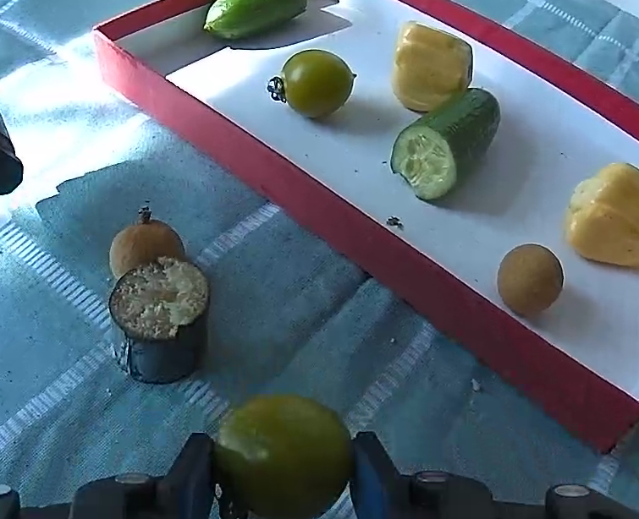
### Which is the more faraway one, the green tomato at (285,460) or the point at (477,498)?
The green tomato at (285,460).

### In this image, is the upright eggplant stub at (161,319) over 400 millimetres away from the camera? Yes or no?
No.

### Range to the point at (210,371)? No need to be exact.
22 centimetres.

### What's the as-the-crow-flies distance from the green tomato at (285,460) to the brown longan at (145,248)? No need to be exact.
13 centimetres.

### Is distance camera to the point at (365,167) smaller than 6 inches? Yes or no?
No.

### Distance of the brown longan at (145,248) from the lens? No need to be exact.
23 centimetres.

